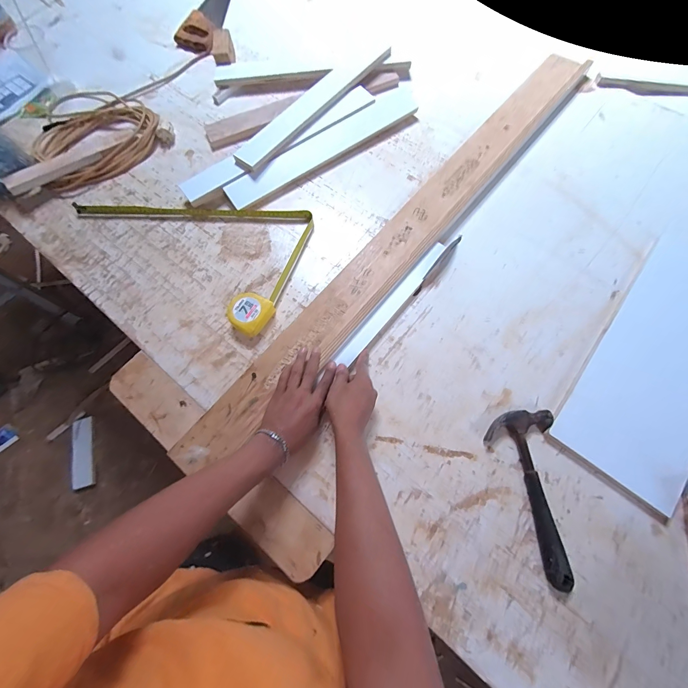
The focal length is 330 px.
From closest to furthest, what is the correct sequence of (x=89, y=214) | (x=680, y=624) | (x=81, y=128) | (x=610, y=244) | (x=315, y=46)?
(x=680, y=624) < (x=610, y=244) < (x=89, y=214) < (x=81, y=128) < (x=315, y=46)

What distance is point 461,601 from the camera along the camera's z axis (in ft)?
1.590

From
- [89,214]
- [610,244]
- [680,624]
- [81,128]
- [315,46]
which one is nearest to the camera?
[680,624]

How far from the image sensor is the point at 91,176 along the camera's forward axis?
77.3 centimetres

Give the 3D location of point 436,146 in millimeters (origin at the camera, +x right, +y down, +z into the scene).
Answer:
(216, -460, 778)

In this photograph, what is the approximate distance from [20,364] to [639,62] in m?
2.306

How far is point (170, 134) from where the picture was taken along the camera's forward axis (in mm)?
802

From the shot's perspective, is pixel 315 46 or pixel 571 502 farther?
pixel 315 46

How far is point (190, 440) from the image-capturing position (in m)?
0.560

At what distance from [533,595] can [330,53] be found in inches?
51.47

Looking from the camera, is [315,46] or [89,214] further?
[315,46]

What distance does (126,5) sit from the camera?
3.257 ft

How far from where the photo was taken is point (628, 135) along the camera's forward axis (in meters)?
0.768

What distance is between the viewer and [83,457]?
51.71 inches

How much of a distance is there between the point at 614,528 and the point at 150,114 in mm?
1244

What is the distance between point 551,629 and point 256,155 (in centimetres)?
98.6

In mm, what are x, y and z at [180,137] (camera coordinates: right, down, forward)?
(-395, -497, 807)

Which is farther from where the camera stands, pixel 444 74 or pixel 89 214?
pixel 444 74

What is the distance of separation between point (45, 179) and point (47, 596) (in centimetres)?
88.4

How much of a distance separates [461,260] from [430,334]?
0.581ft

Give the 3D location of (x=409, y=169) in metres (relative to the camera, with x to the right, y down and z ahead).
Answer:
(0.150, -0.399, 0.762)

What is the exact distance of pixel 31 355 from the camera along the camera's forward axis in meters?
1.424

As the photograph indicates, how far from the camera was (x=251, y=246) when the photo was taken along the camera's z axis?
2.332 ft
